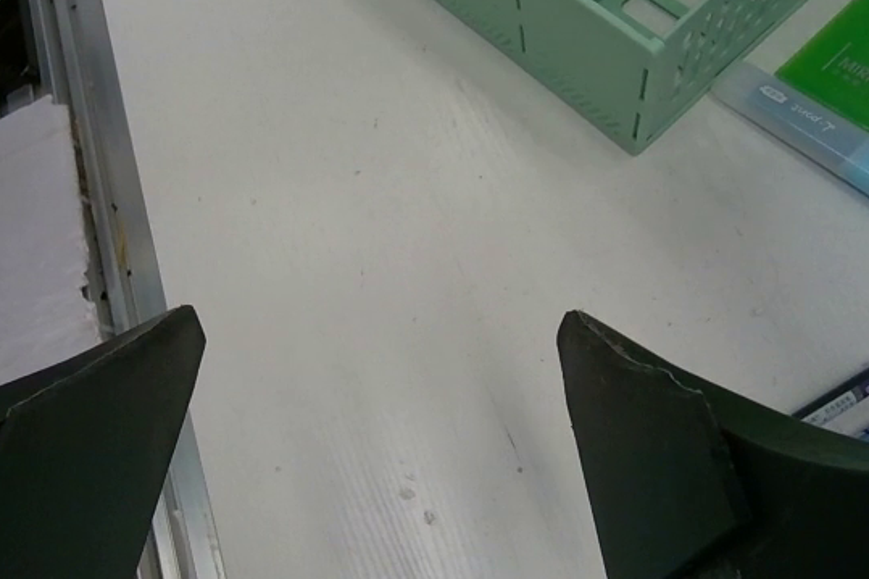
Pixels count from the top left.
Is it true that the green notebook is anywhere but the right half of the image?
No
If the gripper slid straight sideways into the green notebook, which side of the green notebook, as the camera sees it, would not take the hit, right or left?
Right
